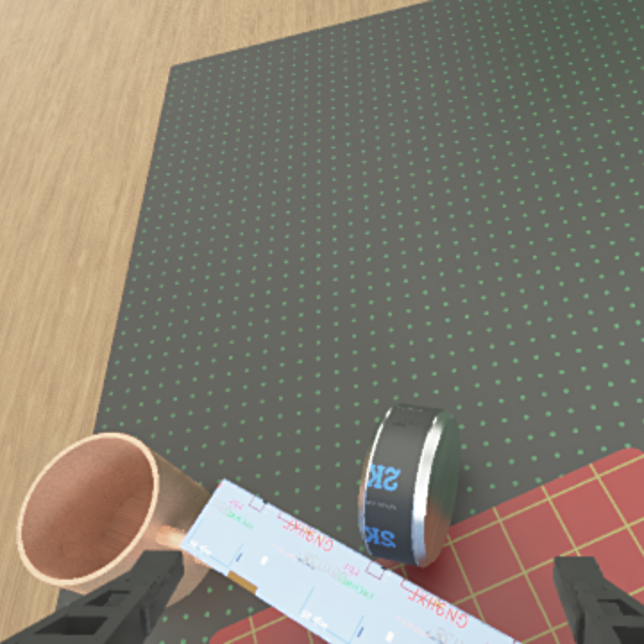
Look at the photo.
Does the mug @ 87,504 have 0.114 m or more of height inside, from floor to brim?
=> nope
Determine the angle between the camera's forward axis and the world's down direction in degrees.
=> 38
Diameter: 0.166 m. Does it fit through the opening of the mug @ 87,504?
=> nope
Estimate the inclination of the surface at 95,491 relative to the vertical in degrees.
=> 0
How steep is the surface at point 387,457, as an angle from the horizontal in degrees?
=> 3
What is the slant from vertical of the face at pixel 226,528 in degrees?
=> 90
